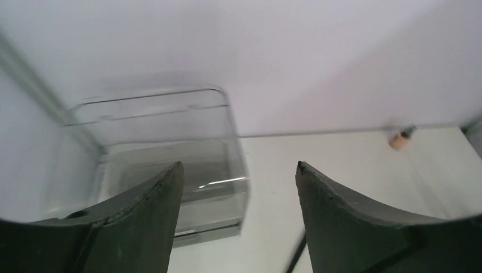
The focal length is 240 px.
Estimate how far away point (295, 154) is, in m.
0.715
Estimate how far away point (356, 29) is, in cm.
46.3
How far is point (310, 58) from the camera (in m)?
0.511
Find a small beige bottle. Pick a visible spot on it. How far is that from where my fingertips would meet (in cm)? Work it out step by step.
Where the fingertips would meet: pixel (239, 166), depth: about 14.9 cm
Small beige bottle: pixel (402, 137), depth: about 70.7 cm
Forward = object depth - fingertip depth = 70.7 - 14.9 = 55.8 cm
Right of the fingertips: about 47.0 cm
Down from the fingertips: about -1.6 cm
Total distance = sqrt(forward^2 + right^2 + down^2) = sqrt(55.8^2 + 47.0^2 + (-1.6)^2) = 73.0 cm
